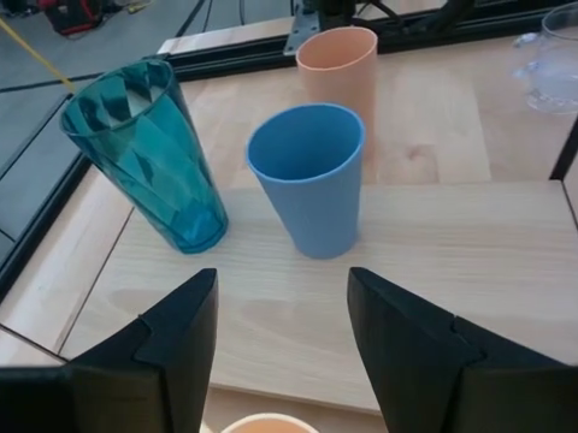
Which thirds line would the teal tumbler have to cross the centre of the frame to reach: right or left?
right
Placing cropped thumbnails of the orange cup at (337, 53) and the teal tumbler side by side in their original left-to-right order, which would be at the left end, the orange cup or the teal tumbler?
the teal tumbler
